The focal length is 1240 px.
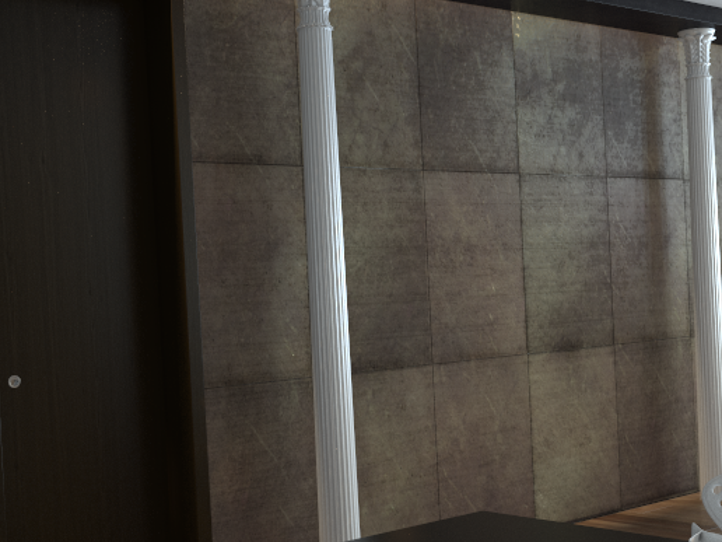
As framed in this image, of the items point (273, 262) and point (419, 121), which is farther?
point (419, 121)

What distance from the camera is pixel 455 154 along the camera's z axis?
6561 mm

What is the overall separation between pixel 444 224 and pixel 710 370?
2.15 metres

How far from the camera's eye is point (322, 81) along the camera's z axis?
565cm

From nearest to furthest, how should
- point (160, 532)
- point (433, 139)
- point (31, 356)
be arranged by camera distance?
point (31, 356) < point (160, 532) < point (433, 139)

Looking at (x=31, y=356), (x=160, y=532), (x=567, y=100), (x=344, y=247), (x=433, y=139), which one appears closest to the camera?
(x=31, y=356)

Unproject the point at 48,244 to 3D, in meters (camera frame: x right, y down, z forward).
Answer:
(-1.32, -0.11, 5.37)

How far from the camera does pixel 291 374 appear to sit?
584 cm

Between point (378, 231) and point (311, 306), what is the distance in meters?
0.71

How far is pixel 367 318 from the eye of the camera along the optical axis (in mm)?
6140

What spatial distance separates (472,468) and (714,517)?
2982 millimetres

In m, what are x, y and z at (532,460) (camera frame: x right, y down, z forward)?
(0.96, 1.05, 6.85)

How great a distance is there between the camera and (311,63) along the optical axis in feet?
18.5

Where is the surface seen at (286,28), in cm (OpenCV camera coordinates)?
(-35, -114, 590)

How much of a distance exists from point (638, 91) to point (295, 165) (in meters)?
2.68

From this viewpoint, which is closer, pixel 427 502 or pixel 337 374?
pixel 337 374

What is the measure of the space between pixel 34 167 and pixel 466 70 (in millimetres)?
2414

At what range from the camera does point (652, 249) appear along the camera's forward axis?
7.60 meters

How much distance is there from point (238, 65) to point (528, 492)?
2836 millimetres

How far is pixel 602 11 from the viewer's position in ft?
22.7

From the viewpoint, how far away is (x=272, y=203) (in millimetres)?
5809

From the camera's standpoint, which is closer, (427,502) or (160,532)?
(160,532)

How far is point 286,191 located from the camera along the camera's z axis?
231 inches
